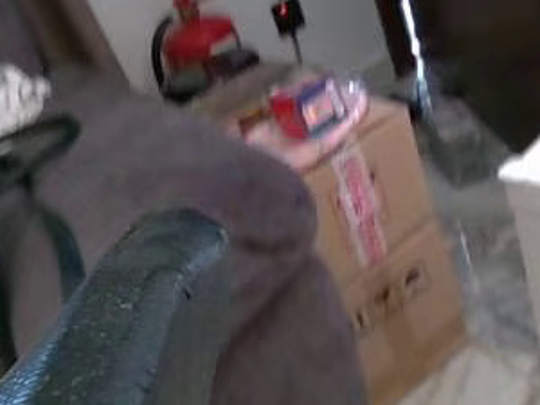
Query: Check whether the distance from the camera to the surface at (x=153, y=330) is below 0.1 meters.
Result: yes
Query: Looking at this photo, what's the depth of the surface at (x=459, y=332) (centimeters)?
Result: roughly 110.5 centimeters
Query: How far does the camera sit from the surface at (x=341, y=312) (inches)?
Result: roughly 27.8 inches
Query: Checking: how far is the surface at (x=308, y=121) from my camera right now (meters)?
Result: roughly 0.911 meters
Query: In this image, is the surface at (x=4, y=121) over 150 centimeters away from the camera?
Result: no
